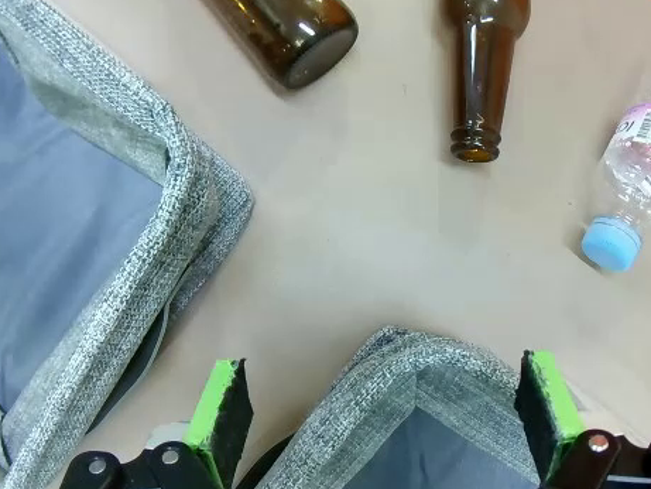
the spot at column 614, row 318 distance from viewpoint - 276 millimetres.
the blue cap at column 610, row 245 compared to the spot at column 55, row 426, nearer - The spot at column 55, row 426.
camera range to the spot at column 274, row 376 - 261 millimetres.
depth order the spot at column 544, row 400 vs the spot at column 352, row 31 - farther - The spot at column 352, row 31.
